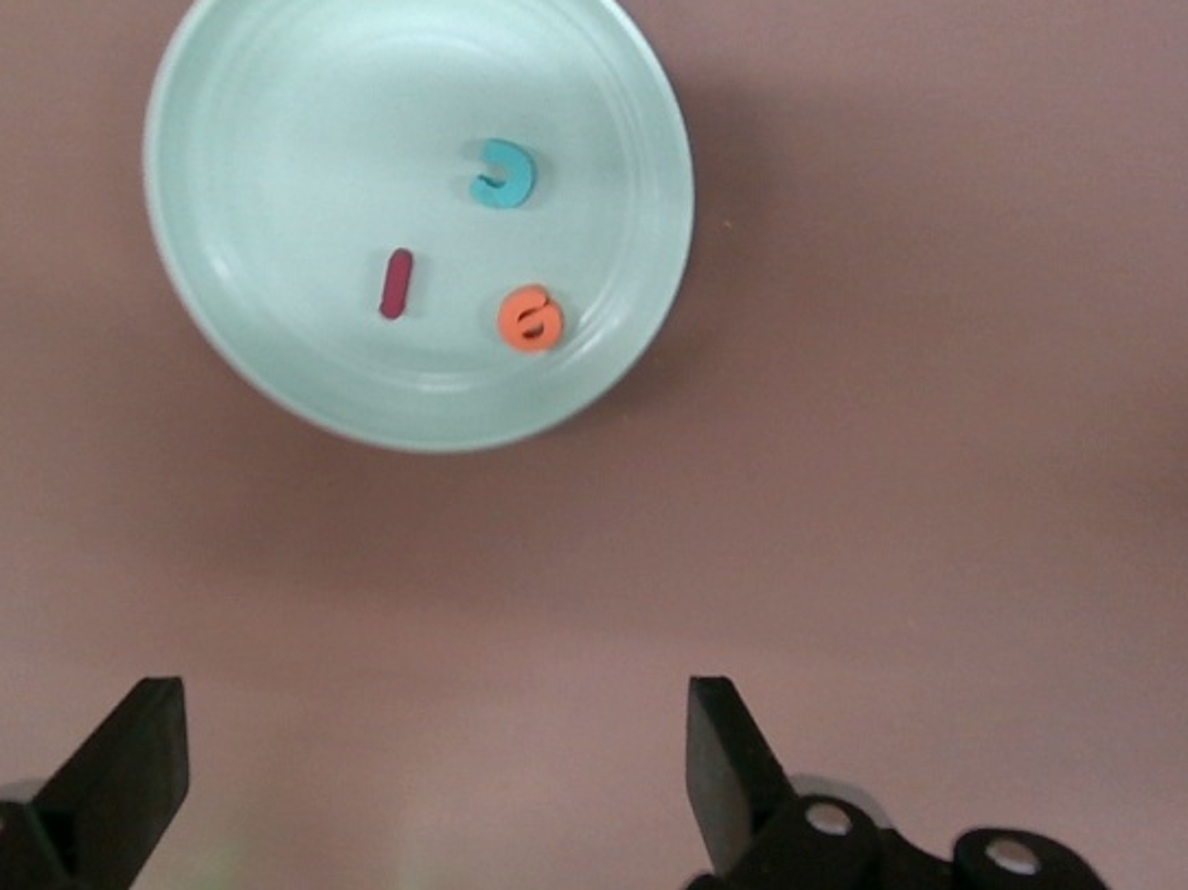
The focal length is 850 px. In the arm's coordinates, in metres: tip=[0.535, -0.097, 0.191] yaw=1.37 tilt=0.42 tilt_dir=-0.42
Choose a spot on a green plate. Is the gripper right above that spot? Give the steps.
Green plate: at (226, 58)
Spot straight below the gripper: (512, 298)
Offset right in the picture ≈ -0.099 m
Offset up in the picture ≈ 0.090 m
Picture right, in the arm's axes = (cos(yaw), sin(yaw)) = (cos(1.37), sin(1.37)) = (0.199, 0.980)
Picture up, in the arm's axes = (-sin(yaw), cos(yaw)) = (-0.980, 0.199)
Move = offset right × picture right + offset up × picture up = -0.099 × (0.199, 0.980) + 0.090 × (-0.980, 0.199) = (-0.108, -0.079) m
New position = tip + move = (0.535, -0.097) + (-0.108, -0.079) = (0.427, -0.176) m
Length of the move = √((-0.108)² + (-0.079)²) = 0.134 m
Lined up (within 0.02 m)? 0.134 ≥ 0.02, so no
